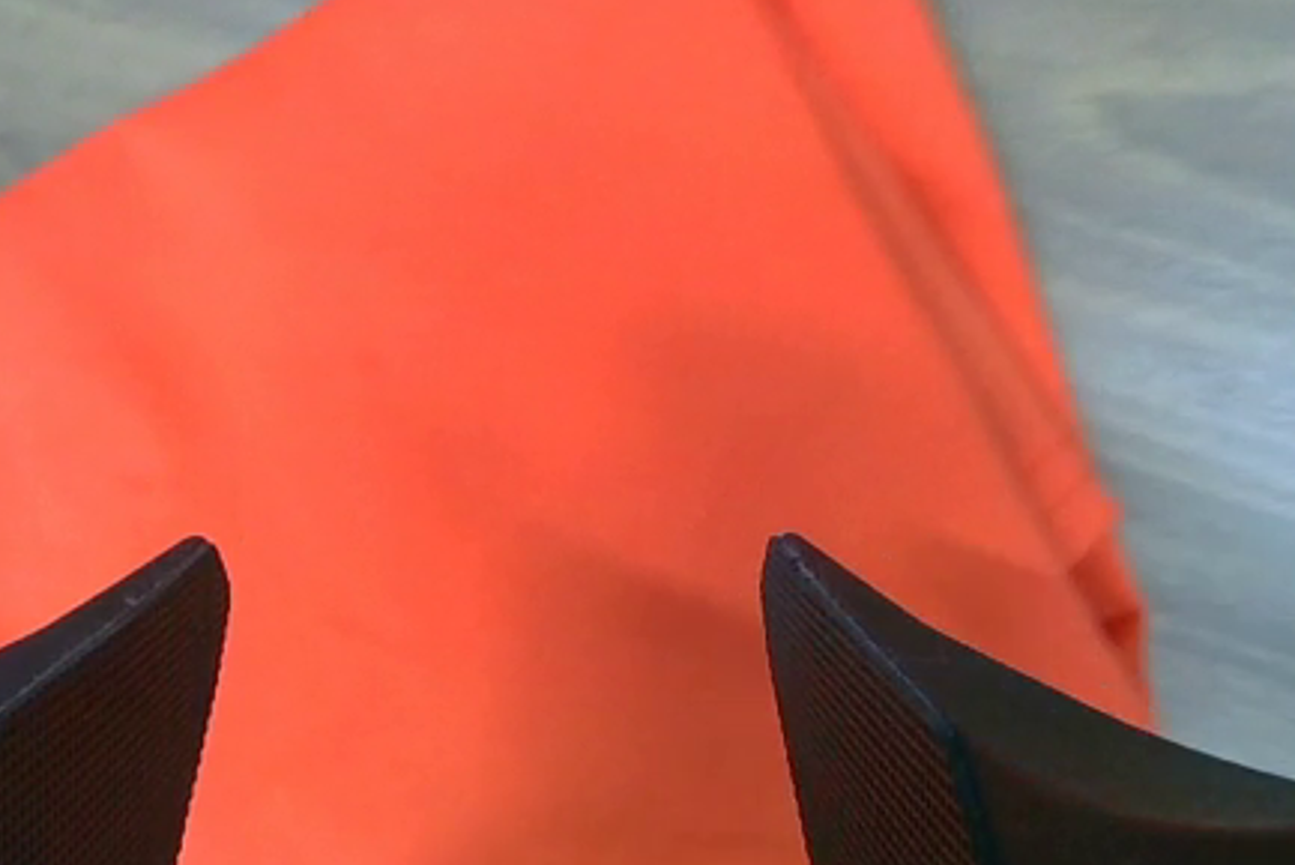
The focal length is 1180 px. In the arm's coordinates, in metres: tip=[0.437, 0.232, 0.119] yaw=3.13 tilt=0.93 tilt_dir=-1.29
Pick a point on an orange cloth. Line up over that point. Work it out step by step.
Orange cloth: pixel (575, 267)
Spot straight below the gripper: (648, 514)
Gap right in the picture: about -0.014 m
Gap up in the picture: about 0.047 m
Picture right, in the arm's axes = (cos(yaw), sin(yaw)) = (cos(3.13), sin(3.13)) = (-1.000, 0.012)
Picture up, in the arm's axes = (-sin(yaw), cos(yaw)) = (-0.012, -1.000)
Move = gap right * picture right + gap up * picture up = -0.014 * (-1.000, 0.012) + 0.047 * (-0.012, -1.000) = (0.013, -0.047) m
Target = tip + move = (0.437, 0.232) + (0.013, -0.047) = (0.450, 0.185) m
Distance to move = sqrt(0.013^2 + (-0.047)^2) = 0.049 m
Lined up to begin with (within 0.02 m)? 0.049 >= 0.02, so no
